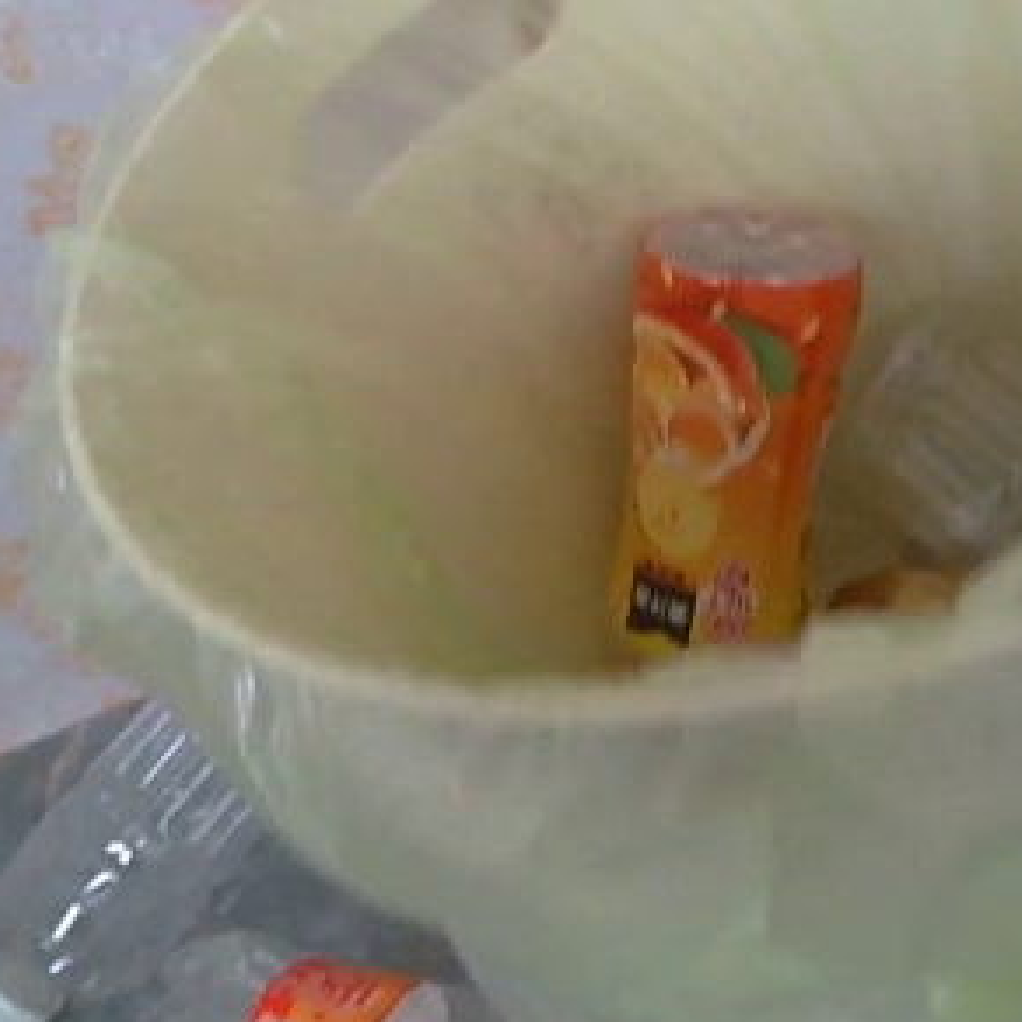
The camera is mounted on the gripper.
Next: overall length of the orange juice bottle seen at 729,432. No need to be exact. 12 cm
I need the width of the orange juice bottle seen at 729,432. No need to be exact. 5 cm
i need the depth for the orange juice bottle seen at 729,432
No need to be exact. 38 cm
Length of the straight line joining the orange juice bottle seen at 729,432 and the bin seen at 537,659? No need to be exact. 9 cm
